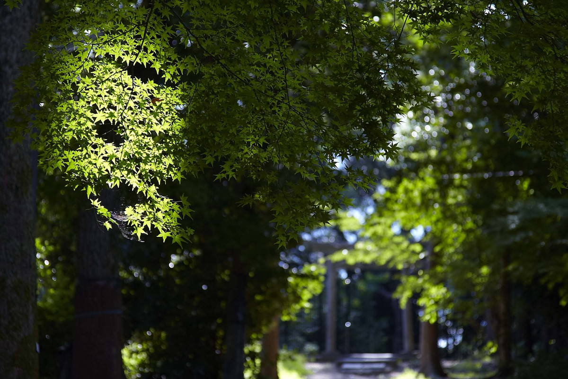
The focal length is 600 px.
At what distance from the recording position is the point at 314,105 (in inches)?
152

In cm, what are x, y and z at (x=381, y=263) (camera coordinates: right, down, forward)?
(220, 166, 1344)

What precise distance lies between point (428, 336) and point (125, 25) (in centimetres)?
1206

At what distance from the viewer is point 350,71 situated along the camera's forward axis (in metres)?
3.71

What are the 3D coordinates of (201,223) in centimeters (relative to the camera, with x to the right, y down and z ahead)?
(-114, 47, 825)

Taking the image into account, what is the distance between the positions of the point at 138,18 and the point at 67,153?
93 centimetres

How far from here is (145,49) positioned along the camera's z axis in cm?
438

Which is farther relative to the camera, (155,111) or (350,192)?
(350,192)

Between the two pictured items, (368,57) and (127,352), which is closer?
(368,57)

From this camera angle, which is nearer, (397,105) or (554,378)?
(397,105)

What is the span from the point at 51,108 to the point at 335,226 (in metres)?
19.7

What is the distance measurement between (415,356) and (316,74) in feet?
59.4

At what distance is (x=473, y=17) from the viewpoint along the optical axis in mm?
3715

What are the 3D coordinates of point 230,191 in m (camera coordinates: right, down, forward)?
(-0.78, 0.03, 8.70)

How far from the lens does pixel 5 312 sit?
5.30 metres

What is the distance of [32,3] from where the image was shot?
19.7 ft

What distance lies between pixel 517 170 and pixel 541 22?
7312mm

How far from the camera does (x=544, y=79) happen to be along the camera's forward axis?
363cm

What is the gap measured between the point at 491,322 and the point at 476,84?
5.57m

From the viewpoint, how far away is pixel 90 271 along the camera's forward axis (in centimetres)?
730

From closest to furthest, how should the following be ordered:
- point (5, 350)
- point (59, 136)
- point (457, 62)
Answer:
point (59, 136) → point (5, 350) → point (457, 62)

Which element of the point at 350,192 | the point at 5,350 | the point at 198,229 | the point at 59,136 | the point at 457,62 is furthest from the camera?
the point at 350,192

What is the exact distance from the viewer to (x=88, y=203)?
23.3ft
